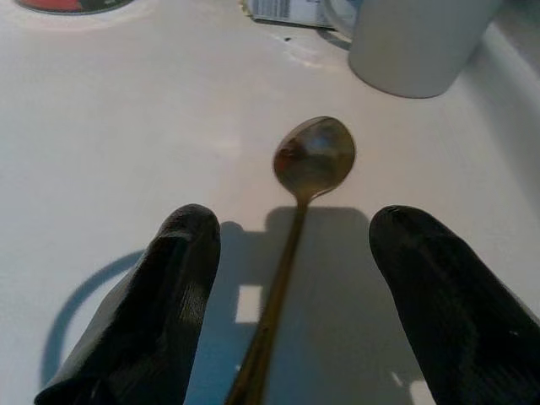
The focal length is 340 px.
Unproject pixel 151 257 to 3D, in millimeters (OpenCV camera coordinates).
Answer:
(-26, 13, 74)

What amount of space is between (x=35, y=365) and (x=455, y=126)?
239 millimetres

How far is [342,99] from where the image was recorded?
22.5cm

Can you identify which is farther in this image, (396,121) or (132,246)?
(396,121)

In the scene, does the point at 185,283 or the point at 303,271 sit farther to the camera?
the point at 303,271

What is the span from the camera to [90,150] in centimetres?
17.7

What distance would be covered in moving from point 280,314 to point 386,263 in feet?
0.166

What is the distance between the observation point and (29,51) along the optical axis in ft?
0.761

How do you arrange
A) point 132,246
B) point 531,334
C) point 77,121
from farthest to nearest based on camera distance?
point 77,121
point 132,246
point 531,334

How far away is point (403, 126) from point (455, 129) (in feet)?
0.104

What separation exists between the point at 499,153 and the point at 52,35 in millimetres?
309

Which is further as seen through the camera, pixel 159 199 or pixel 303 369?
pixel 159 199

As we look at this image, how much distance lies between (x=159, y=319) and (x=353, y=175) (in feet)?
0.453

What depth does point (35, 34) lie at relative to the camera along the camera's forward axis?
247mm

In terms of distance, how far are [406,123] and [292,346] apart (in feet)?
0.508

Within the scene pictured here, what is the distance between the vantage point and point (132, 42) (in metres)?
0.252

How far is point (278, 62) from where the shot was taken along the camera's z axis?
249mm

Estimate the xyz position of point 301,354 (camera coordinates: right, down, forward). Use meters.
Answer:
(0.012, 0.056, 0.121)

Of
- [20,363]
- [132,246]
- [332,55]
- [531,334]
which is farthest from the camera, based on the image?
[332,55]

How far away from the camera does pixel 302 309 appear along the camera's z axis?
0.429 ft

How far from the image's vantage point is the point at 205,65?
0.240 metres

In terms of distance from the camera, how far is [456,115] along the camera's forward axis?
0.218 meters

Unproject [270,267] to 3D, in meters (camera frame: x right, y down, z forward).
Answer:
(0.000, 0.029, 0.141)
